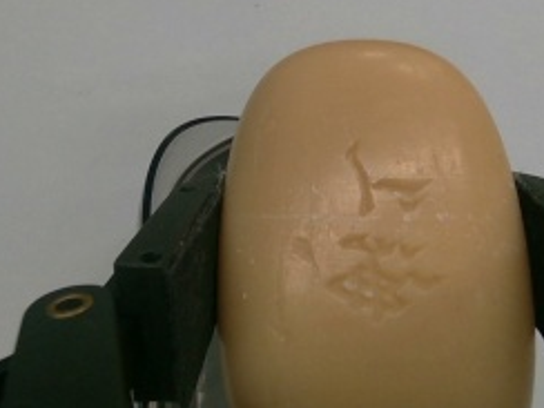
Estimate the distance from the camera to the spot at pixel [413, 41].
~24.0 cm.
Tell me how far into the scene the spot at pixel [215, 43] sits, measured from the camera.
~24.0 cm.
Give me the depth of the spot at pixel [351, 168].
~7.7 cm.
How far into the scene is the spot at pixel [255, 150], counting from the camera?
~8.4 cm.
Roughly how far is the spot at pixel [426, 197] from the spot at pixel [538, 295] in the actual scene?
~2.8 cm.
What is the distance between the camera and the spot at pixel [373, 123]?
~8.0 cm.
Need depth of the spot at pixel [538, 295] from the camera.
~8.1 cm.
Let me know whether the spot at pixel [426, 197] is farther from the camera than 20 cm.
Nope.
